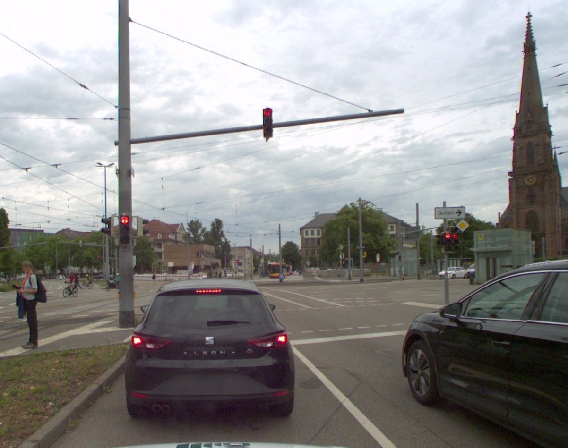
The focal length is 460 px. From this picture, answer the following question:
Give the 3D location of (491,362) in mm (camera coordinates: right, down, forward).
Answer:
(1683, 1159, 4092)

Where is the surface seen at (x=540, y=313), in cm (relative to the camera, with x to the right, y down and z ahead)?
(192, 70, 387)

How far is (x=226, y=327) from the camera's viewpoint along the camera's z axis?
4237 millimetres

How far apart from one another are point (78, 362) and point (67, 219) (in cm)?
2649

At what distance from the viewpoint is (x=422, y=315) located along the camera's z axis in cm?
558

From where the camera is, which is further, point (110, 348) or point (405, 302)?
point (405, 302)

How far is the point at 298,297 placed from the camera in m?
27.2

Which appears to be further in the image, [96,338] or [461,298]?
[96,338]

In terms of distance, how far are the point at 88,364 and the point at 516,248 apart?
37.6 m

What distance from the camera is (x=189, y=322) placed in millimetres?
4255

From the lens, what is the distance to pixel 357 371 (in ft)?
23.4

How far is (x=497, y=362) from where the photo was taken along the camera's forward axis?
13.3ft

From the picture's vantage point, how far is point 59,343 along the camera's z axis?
30.6 ft

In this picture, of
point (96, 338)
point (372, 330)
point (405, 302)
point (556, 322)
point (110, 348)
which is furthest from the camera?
point (405, 302)

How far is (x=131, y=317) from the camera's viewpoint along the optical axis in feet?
40.3

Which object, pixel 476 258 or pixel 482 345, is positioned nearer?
pixel 482 345

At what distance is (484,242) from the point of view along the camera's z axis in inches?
1563

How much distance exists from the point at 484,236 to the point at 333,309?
24572mm

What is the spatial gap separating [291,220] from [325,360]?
96.4 feet

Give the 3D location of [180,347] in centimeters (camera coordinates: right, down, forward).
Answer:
(-98, 113, 408)

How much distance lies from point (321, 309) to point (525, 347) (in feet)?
51.6

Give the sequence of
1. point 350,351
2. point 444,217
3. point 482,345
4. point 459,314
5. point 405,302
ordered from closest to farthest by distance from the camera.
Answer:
point 482,345 < point 459,314 < point 350,351 < point 444,217 < point 405,302

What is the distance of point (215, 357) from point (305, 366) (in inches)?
139
